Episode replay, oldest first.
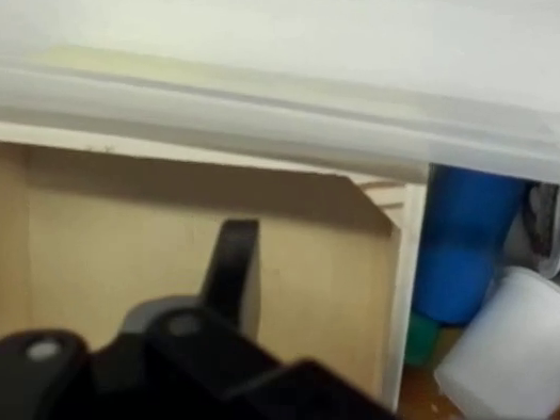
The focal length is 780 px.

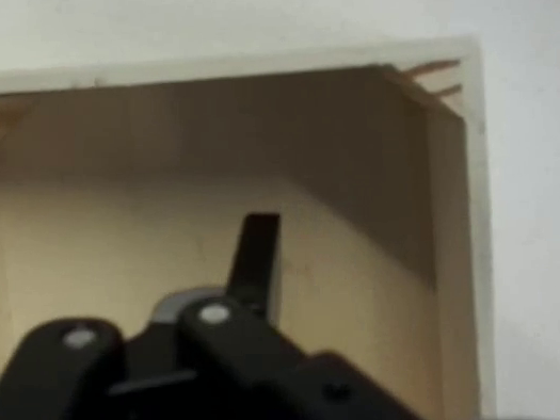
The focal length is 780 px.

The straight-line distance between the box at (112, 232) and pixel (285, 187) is 0.052 m.
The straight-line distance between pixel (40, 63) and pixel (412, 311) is 0.128 m.
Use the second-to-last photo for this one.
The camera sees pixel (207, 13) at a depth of 0.271 m.
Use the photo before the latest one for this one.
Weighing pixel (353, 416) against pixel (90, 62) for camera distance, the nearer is pixel (353, 416).
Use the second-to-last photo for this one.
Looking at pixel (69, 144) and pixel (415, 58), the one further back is pixel (415, 58).
